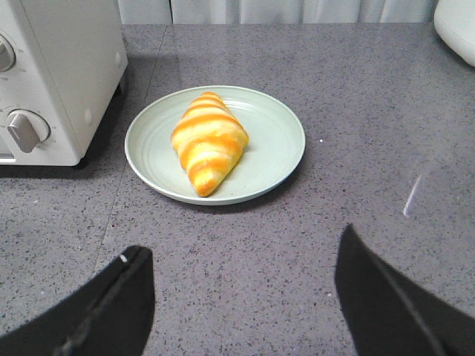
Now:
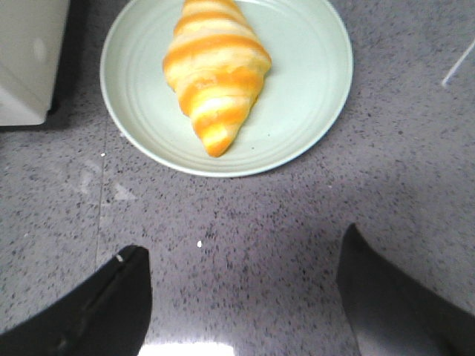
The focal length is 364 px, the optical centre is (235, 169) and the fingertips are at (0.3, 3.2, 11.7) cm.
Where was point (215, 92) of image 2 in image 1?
[207, 148]
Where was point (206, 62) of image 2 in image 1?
[202, 129]
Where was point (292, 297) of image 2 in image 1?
[258, 299]
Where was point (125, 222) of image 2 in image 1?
[124, 240]
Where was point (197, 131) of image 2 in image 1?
[190, 176]
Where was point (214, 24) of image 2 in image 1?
[209, 109]
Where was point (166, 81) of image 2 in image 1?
[172, 146]
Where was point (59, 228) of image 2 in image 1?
[69, 242]
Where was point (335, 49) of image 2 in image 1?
[294, 136]
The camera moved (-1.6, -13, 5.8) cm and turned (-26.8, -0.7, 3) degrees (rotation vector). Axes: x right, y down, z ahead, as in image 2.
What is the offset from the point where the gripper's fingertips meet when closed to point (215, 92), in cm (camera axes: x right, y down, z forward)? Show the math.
Match in image 1: (207, 148)
Lens distortion: small
Without the rotation = (207, 148) rotated by (26.8, 0.7, -3) degrees = (201, -40)
Disparity in y = -40 − 92 = -132 px
Pixels from centre = -40 − 169 = -209 px
Depth = (focal length × move down − pixels from centre × move ahead) / disparity = (364 × (-13) − (-209) × 5.8) / (-132) = (-4732 − (-1212.2)) / (-132) = -3519.8 / (-132) = 26.7 cm
Right of the camera = (x − centre x) × depth / focal length = (215 − 235) × 26.7 / 364 = -1.5 cm
Down from the camera = (y − centre y) × depth / focal length = (92 − 169) × 26.7 / 364 = -5.6 cm
Offset = (right, down, depth) − fingertips = (-1.5, -5.6, 26.7) − (0.3, 3.2, 11.7) = (-1.8, -8.8, 15.0) cm
Between the fingers? no
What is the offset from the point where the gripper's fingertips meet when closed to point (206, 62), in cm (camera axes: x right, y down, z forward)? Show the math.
Match in image 1: (202, 129)
Lens distortion: small
Without the rotation = (202, 129) rotated by (26.8, 0.7, -3) degrees = (193, -66)
Disparity in y = -66 − 62 = -128 px
Pixels from centre = -66 − 169 = -235 px
Depth = (focal length × move down − pixels from centre × move ahead) / disparity = (364 × (-13) − (-235) × 5.8) / (-128) = (-4732 − (-1363)) / (-128) = -3369 / (-128) = 26.3 cm
Right of the camera = (x − centre x) × depth / focal length = (206 − 235) × 26.3 / 364 = -2.1 cm
Down from the camera = (y − centre y) × depth / focal length = (62 − 169) × 26.3 / 364 = -7.7 cm
Offset = (right, down, depth) − fingertips = (-2.1, -7.7, 26.3) − (0.3, 3.2, 11.7) = (-2.4, -10.9, 14.6) cm
Between the fingers? no
